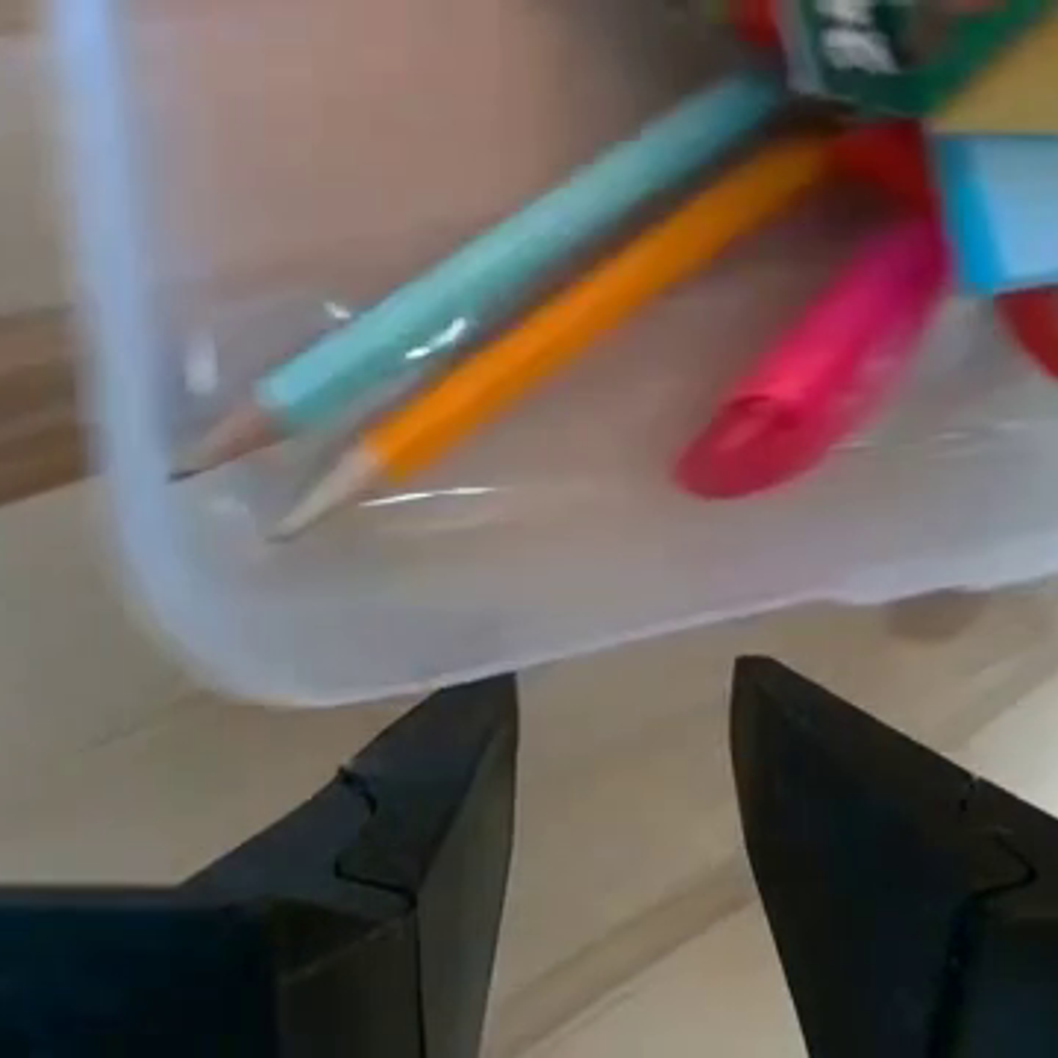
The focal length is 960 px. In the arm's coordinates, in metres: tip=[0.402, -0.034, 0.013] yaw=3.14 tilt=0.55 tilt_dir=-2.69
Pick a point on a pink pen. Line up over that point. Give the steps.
Pink pen: pixel (827, 371)
Where the gripper would land: (533, 656)
Error right in the picture ≈ 0.032 m
Error up in the picture ≈ 0.039 m
Picture right, in the arm's axes = (cos(yaw), sin(yaw)) = (cos(3.14), sin(3.14)) = (-1.000, 0.002)
Picture up, in the arm's axes = (-sin(yaw), cos(yaw)) = (-0.002, -1.000)
Move = error right × picture right + error up × picture up = 0.032 × (-1.000, 0.002) + 0.039 × (-0.002, -1.000) = (-0.032, -0.039) m
Target = tip + move = (0.402, -0.034) + (-0.032, -0.039) = (0.370, -0.073) m
Distance to move = √((-0.032)² + (-0.039)²) = 0.050 m
Lined up to begin with (within 0.02 m)? 0.050 ≥ 0.02, so no
